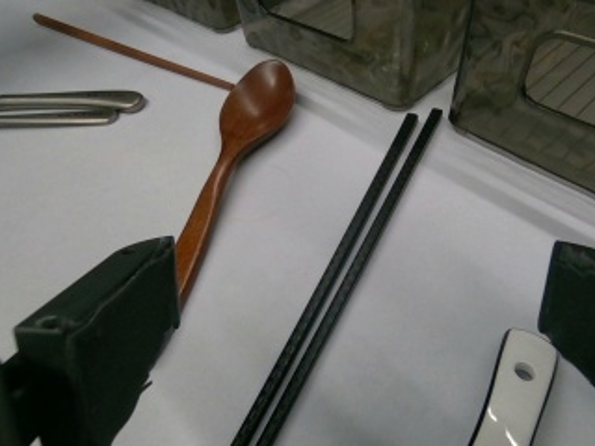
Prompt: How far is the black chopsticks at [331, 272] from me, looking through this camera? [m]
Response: Somewhere near 0.166 m.

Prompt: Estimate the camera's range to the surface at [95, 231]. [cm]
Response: The depth is 20.3 cm.

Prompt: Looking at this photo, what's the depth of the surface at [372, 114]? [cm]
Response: Approximately 23.1 cm.

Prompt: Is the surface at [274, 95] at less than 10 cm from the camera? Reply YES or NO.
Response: NO

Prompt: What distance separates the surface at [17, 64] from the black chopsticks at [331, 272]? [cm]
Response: ~33.4 cm

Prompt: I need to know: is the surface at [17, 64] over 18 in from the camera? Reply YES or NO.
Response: NO

